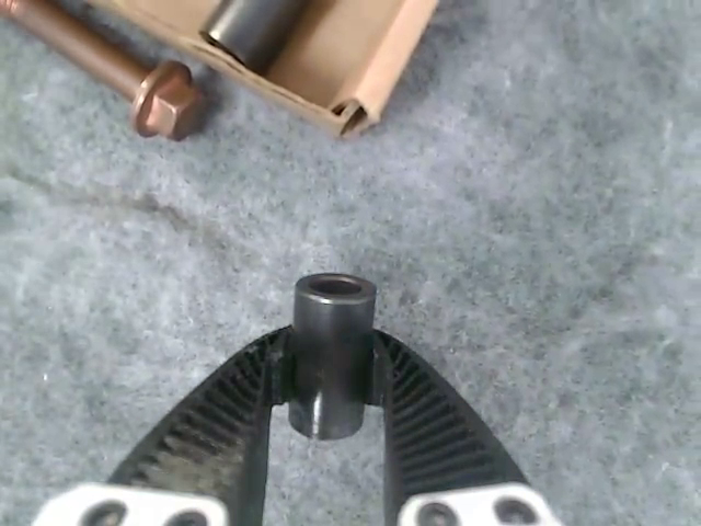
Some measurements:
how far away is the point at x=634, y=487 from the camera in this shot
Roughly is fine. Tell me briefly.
The point at x=634, y=487 is at a depth of 15 cm.
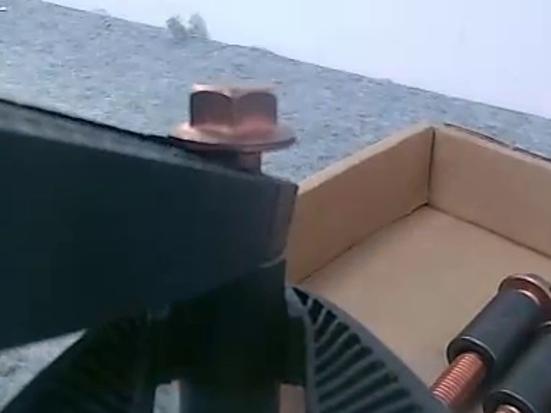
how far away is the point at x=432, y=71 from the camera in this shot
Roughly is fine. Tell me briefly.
The point at x=432, y=71 is at a depth of 44 cm.
